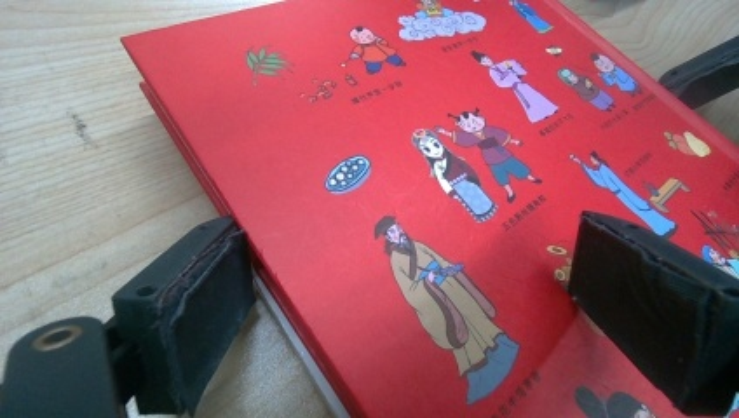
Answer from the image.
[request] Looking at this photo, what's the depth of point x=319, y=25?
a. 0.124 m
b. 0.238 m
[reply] a.
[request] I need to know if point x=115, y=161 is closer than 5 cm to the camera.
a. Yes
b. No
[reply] b.
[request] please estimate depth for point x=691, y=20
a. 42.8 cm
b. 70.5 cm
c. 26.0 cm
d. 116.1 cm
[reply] c.
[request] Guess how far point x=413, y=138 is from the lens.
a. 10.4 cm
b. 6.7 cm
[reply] a.
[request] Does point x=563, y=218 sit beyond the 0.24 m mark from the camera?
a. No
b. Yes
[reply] a.
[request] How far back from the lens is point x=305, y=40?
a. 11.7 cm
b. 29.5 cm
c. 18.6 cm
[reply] a.
